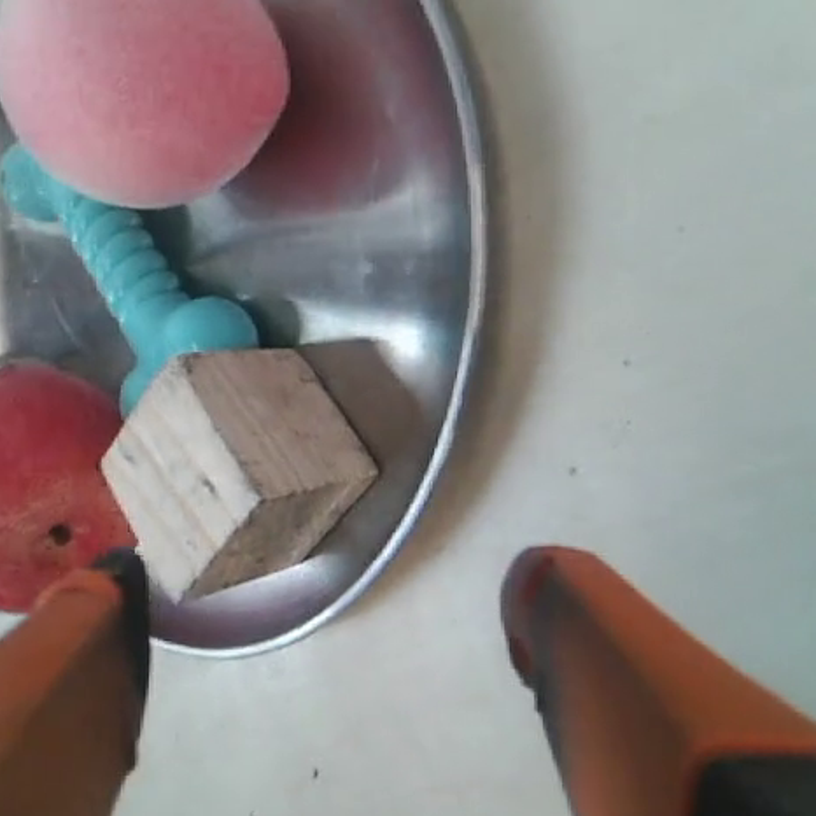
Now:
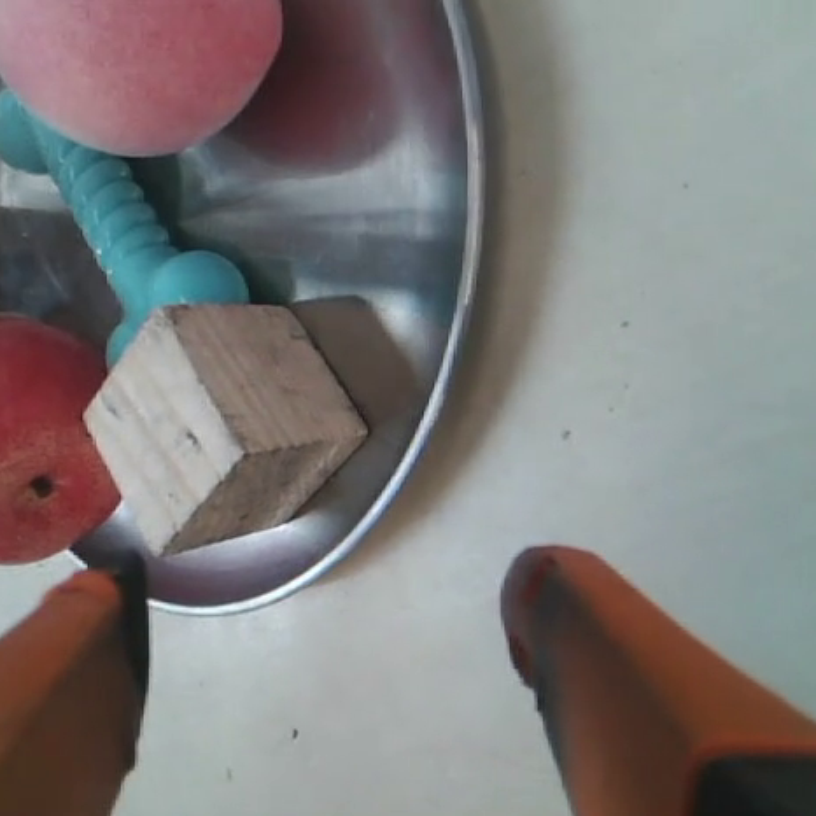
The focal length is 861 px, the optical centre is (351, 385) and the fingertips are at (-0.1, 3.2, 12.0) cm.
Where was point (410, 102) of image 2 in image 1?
[414, 153]
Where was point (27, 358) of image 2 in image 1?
[43, 408]
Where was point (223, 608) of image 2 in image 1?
[242, 650]
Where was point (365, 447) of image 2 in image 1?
[376, 486]
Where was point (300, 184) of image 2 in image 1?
[305, 227]
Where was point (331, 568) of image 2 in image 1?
[347, 607]
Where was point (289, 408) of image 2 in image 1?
[302, 452]
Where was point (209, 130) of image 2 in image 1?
[219, 182]
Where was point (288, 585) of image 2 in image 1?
[304, 626]
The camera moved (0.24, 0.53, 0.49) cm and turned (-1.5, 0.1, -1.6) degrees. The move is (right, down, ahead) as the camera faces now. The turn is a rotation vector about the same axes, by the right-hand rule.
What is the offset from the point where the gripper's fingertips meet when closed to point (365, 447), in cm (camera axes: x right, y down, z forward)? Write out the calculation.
Same point in image 1: (376, 486)
Lens distortion: small
Without the rotation = (376, 486) rotated by (1.5, -0.1, 1.6) degrees = (372, 464)
Shift in y = 464 - 447 = 17 px
Pixels from centre = 464 - 385 = 79 px
Depth = (focal length * move down - pixels from centre * move ahead) / shift = (861 * 0.53 - 79 * 0.49) / 17 = (456.33 - 38.71) / 17 = 417.62 / 17 = 24.6 cm
Right of the camera = (x - centre x) * depth / focal length = (365 - 351) * 24.6 / 861 = 0.4 cm
Down from the camera = (y - centre y) * depth / focal length = (447 - 385) * 24.6 / 861 = 1.8 cm
Offset = (right, down, depth) - fingertips = (0.4, 1.8, 24.6) - (-0.1, 3.2, 12.0) = (0.5, -1.4, 12.6) cm
Between the fingers? no
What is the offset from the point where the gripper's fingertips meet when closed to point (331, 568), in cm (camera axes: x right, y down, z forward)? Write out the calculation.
Same point in image 1: (347, 607)
Lens distortion: small, but the point shifts too little to triangulate reliably
Estimated depth ~ 24.4 cm
Right of the camera = (x - centre x) * depth / focal length = (331 - 351) * 24.4 / 861 = -0.6 cm
Down from the camera = (y - centre y) * depth / focal length = (568 - 385) * 24.4 / 861 = 5.2 cm
Offset = (right, down, depth) - fingertips = (-0.6, 5.2, 24.4) - (-0.1, 3.2, 12.0) = (-0.5, 2.0, 12.4) cm
Between the fingers? no
